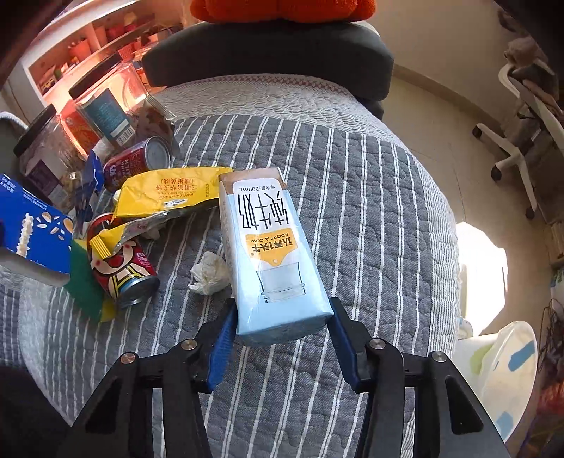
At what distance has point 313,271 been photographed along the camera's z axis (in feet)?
0.354

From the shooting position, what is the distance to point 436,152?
653 mm

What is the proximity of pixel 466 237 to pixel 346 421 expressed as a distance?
2.232ft

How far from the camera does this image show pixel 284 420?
5.78 inches

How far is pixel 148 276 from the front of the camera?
0.162 metres

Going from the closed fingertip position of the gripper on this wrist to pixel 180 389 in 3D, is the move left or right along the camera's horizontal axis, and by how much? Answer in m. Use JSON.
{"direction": "left", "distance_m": 0.033}

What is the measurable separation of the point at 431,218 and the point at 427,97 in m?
1.243

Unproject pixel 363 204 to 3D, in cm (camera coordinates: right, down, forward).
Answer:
(8.6, -4.4, 21.9)

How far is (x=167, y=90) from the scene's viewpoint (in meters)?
0.335

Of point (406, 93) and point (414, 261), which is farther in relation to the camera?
point (406, 93)

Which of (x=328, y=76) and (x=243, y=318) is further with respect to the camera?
(x=328, y=76)

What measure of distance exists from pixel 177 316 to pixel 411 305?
22.6 cm

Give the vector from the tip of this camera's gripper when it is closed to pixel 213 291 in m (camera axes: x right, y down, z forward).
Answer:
(-0.062, 0.004, 0.053)

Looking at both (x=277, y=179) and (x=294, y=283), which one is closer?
(x=294, y=283)

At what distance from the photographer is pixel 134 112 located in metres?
0.230

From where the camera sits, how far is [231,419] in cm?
14.6

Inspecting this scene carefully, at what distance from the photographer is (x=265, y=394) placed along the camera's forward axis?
156 mm

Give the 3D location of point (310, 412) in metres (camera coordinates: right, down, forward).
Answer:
(0.024, 0.148, 0.151)

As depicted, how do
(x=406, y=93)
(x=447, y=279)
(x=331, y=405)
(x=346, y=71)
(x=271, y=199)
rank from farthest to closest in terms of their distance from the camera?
(x=406, y=93), (x=346, y=71), (x=447, y=279), (x=331, y=405), (x=271, y=199)

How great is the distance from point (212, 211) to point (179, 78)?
40.5cm

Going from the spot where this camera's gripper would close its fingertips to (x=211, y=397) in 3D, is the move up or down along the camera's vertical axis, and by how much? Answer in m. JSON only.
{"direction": "down", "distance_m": 0.101}

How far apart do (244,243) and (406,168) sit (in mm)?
239

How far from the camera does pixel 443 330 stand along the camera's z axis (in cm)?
16.7

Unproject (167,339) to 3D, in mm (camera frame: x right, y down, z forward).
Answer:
(-111, 89, 173)

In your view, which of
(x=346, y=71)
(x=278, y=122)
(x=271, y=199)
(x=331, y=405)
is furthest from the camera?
(x=346, y=71)

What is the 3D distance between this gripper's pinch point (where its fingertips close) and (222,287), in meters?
0.079

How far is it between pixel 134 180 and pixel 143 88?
0.209 meters
